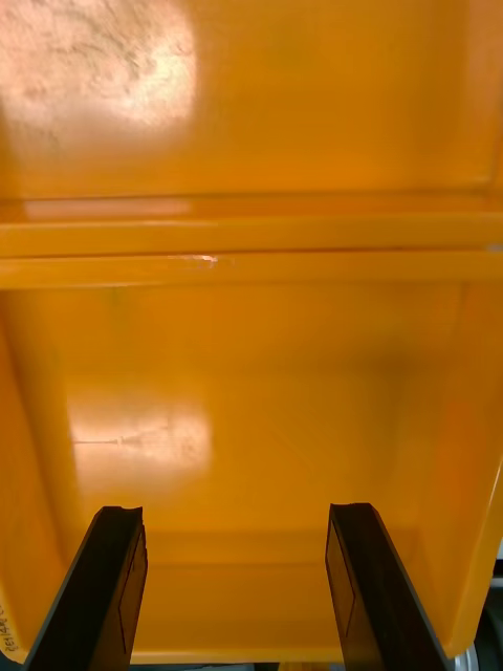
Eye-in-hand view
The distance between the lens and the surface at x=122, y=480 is 31.8 centimeters.
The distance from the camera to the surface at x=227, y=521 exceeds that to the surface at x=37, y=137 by 10.5 centimeters.
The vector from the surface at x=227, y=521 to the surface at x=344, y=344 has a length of 17.7 centimeters.
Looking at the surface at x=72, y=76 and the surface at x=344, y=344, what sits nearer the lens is the surface at x=72, y=76.
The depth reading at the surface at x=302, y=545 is 34.3 centimeters.
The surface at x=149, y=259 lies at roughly 18.9 centimeters from the camera.
